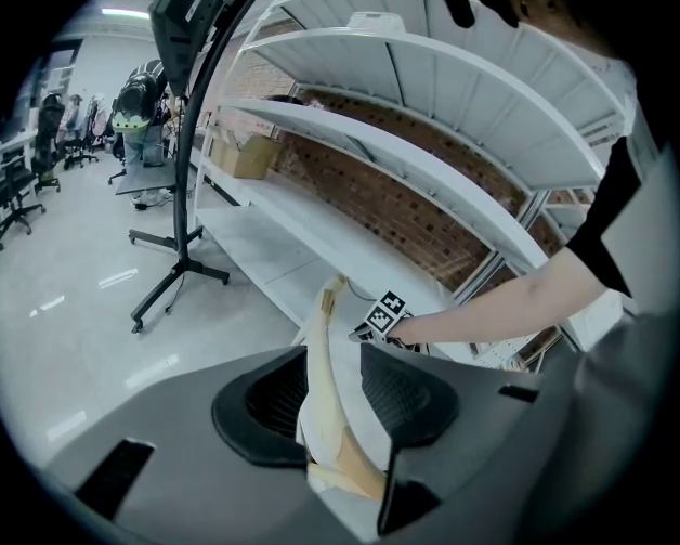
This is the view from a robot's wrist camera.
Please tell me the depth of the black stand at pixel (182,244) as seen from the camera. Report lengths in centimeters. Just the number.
67.8
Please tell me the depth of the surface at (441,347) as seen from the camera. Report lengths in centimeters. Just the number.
52.3
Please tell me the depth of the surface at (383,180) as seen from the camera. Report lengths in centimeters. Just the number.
101.3
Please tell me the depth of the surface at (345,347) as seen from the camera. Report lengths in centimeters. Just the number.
84.3
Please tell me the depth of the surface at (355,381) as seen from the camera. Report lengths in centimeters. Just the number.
75.1
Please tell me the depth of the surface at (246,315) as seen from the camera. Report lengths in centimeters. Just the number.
86.4
